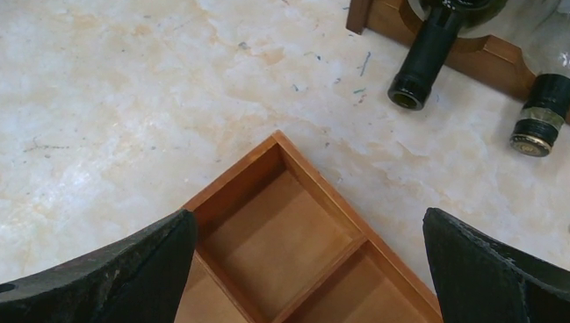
* **the lowest necks @ [426, 59] distance from viewpoint (centimetres):** 26.7
* **nearer to lens (the surface at [534, 43] / the surface at [155, 3]):** surface at [534, 43]
* **the surface at [518, 10] distance from the lowest necks @ [426, 59] (centimetres):** 8.7
